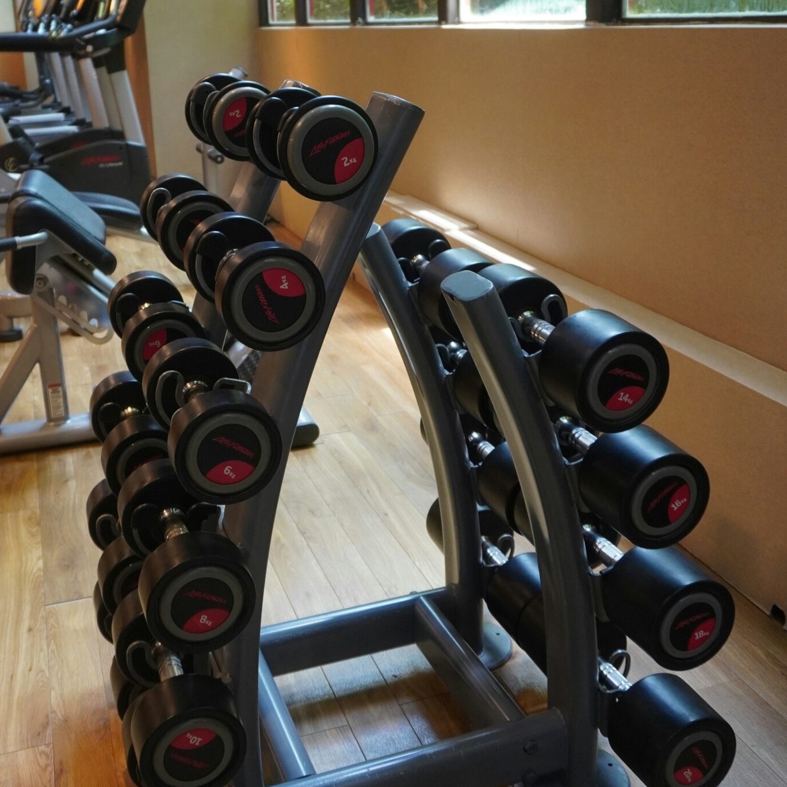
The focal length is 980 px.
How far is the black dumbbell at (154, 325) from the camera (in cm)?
128.5
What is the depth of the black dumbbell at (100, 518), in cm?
150.8
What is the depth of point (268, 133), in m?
1.218
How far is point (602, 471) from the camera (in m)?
1.202
